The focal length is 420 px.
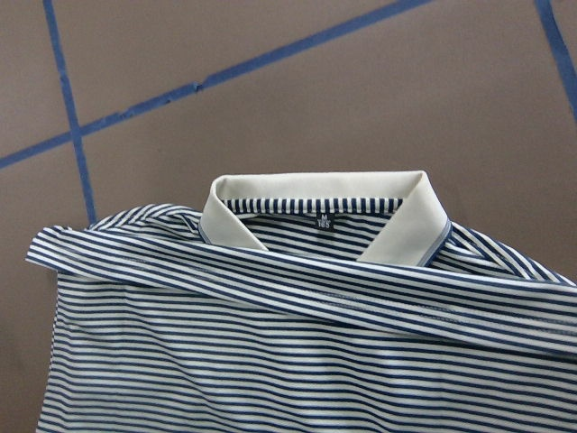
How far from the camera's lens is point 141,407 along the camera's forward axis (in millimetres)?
333

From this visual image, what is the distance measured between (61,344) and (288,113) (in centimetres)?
27.1

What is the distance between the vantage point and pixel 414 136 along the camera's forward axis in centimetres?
30.9

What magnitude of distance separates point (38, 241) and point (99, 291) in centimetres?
7.4

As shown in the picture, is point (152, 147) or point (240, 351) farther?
point (152, 147)

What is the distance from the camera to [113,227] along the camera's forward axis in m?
0.353

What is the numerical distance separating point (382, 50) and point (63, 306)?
0.332 m

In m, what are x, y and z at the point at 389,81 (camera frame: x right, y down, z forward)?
(0.076, -0.101, 0.316)

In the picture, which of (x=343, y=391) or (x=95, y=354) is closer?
(x=343, y=391)

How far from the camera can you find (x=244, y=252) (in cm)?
31.2

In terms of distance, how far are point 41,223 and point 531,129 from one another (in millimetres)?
415

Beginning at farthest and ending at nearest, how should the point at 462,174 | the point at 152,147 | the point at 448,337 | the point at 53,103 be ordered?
the point at 53,103
the point at 152,147
the point at 462,174
the point at 448,337

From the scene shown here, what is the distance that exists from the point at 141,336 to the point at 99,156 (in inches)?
6.47

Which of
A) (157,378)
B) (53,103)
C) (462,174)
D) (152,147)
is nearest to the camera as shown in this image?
(462,174)

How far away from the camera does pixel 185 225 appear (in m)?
0.336

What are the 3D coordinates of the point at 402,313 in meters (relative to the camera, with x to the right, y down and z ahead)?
(0.077, 0.067, 0.283)

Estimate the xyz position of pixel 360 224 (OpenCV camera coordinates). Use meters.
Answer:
(0.052, 0.007, 0.307)

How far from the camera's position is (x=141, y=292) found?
0.334 m

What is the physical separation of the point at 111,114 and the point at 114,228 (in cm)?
10.6

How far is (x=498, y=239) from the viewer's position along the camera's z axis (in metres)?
0.291

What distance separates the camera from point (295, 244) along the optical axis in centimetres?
31.8

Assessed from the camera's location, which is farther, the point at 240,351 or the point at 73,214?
the point at 73,214

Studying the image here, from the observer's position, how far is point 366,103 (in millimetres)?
320
